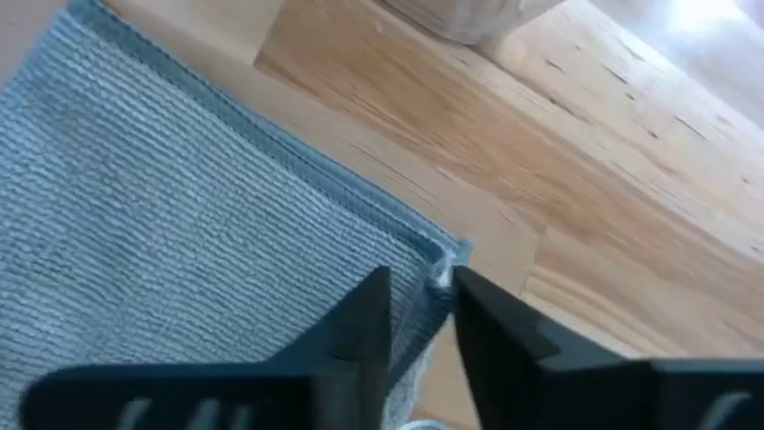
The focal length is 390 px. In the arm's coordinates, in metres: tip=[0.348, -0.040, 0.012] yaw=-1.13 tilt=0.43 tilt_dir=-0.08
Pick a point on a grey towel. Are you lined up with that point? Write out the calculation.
Grey towel: pixel (192, 233)
Spot straight below the gripper: (400, 272)
Gap right in the picture ~ -0.064 m
Gap up in the picture ~ 0.014 m
Picture right, in the arm's axes = (cos(yaw), sin(yaw)) = (cos(-1.13), sin(-1.13)) = (0.427, -0.904)
Picture up, in the arm's axes = (-sin(yaw), cos(yaw)) = (0.904, 0.427)
Move = gap right * picture right + gap up * picture up = -0.064 * (0.427, -0.904) + 0.014 * (0.904, 0.427) = (-0.015, 0.064) m
Target = tip + move = (0.348, -0.040) + (-0.015, 0.064) = (0.333, 0.024) m
Distance to move = sqrt((-0.015)**2 + 0.064**2) = 0.066 m
Lined up (within 0.02 m)? 0.066 >= 0.02, so no
